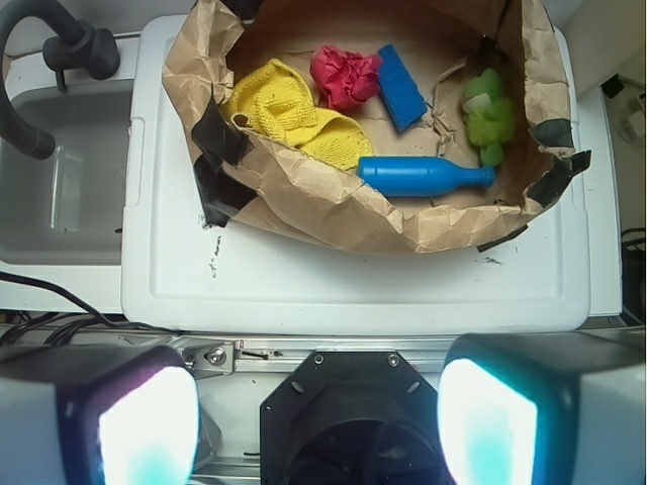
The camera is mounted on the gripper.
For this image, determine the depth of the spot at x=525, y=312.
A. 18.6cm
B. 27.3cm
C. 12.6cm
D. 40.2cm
B
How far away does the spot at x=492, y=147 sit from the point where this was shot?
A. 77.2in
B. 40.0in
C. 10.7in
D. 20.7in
C
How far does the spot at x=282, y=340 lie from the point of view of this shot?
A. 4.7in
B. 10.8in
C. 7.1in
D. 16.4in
B
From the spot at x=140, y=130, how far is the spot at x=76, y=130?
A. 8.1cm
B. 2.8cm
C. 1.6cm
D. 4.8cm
A
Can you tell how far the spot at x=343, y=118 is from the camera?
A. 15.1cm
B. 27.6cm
B
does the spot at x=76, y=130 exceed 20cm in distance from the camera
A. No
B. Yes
B
